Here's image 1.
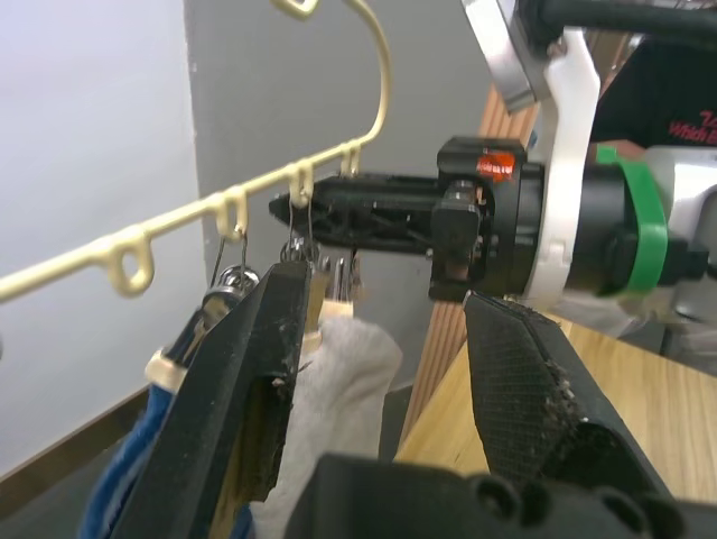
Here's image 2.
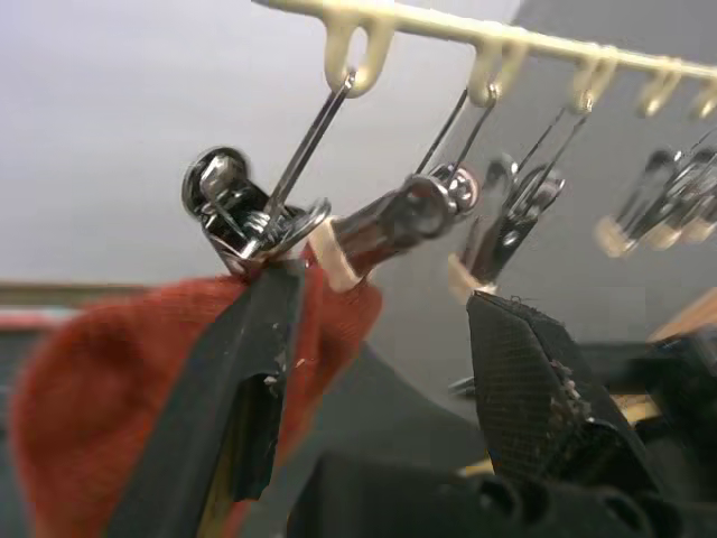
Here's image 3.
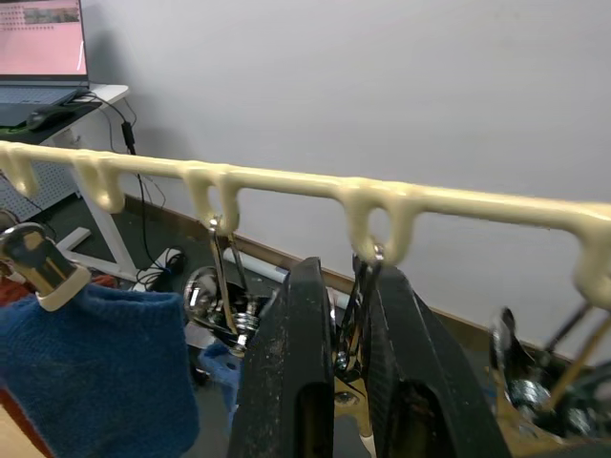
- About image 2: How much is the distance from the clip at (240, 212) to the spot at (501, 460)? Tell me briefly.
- About 7.2cm.
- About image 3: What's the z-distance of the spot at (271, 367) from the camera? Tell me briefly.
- 6.5cm from the camera.
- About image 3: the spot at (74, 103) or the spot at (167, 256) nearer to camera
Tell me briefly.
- Closer: the spot at (74, 103)
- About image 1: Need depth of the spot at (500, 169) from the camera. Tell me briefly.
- I'd say 13.9cm.
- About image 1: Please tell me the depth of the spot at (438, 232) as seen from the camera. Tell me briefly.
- I'd estimate 13.6cm.
